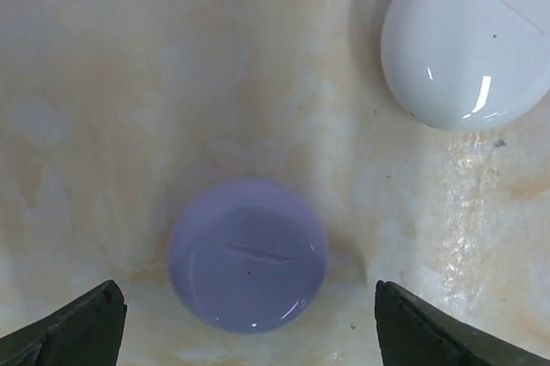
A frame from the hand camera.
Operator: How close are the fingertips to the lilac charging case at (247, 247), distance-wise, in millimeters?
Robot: Around 23 millimetres to the lilac charging case.
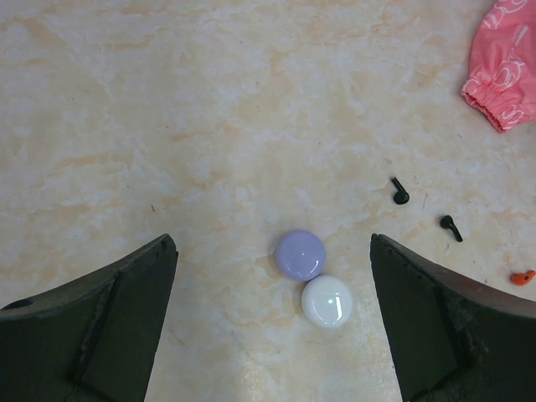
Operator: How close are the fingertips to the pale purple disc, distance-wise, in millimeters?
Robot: Around 169 millimetres to the pale purple disc.
